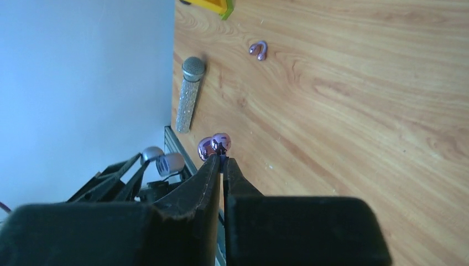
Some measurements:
(1) Checking alignment with the glittery microphone at (192, 65): does the arm go left or right?
Solution: Left, no doubt.
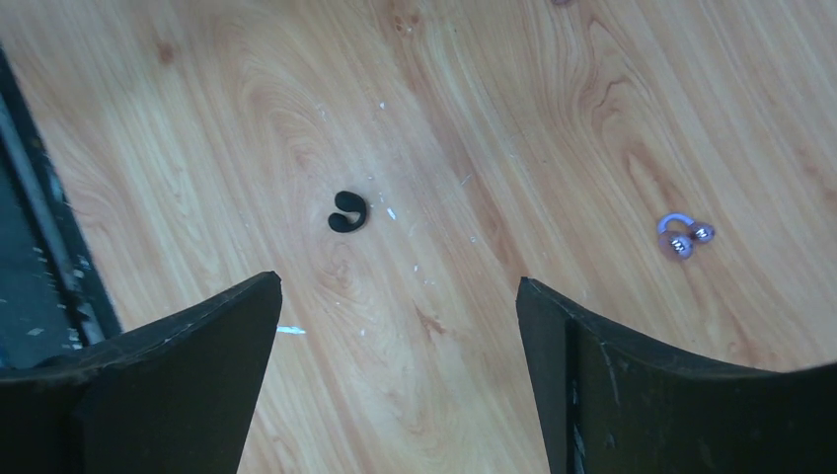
(2) Checking alignment with the black earbud at (349, 202): does the arm go left or right?
Solution: Left, no doubt.
